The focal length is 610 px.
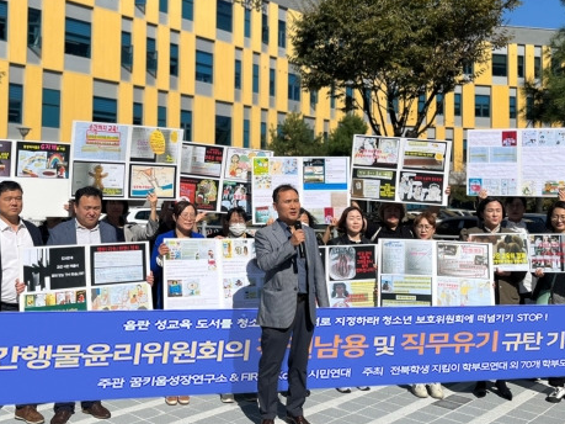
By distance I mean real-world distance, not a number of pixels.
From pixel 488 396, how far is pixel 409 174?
2383 millimetres

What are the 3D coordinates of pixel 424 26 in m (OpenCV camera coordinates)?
(3.63, -4.75, 15.53)

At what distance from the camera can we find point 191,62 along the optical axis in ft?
108

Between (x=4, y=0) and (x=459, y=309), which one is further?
(x=4, y=0)

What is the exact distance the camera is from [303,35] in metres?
17.6

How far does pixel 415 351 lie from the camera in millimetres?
5554

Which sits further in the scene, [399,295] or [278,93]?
[278,93]

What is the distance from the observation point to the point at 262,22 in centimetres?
3665

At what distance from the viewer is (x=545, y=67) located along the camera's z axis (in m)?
11.9

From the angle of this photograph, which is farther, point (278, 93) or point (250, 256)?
point (278, 93)

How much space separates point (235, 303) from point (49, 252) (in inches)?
63.8

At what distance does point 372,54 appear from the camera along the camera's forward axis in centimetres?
1590

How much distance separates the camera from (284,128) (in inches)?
1320

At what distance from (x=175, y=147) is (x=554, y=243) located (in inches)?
154

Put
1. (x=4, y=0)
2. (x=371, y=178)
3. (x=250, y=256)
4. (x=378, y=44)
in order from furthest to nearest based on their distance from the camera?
(x=4, y=0), (x=378, y=44), (x=371, y=178), (x=250, y=256)

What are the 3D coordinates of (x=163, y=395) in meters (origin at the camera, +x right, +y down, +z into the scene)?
(-0.98, 1.49, 5.06)

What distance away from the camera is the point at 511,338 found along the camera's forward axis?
18.7 feet

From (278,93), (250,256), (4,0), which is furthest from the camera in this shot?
(278,93)

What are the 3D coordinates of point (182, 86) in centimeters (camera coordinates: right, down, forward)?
(-538, -674, 3246)

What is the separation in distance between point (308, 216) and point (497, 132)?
243 cm

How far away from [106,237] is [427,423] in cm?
313

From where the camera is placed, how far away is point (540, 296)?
6137mm

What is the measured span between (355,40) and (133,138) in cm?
1096
